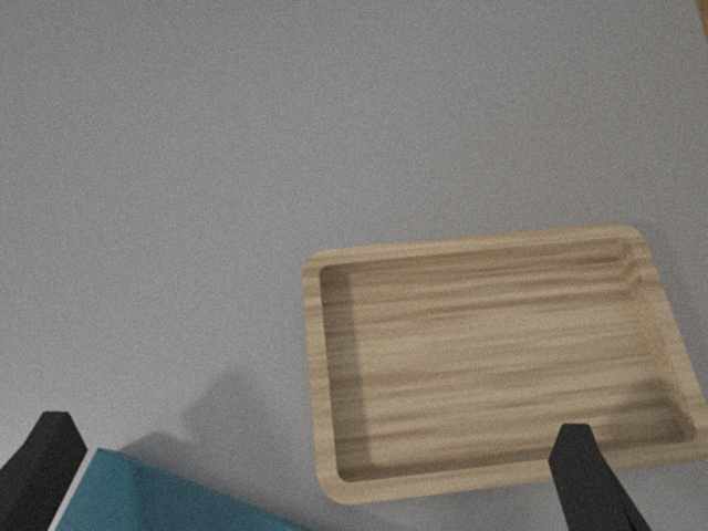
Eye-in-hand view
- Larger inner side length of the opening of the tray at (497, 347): 8 cm
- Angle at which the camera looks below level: 67°
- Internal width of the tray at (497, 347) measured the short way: 5 cm
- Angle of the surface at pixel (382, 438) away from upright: 90°
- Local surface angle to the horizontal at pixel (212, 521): 0°
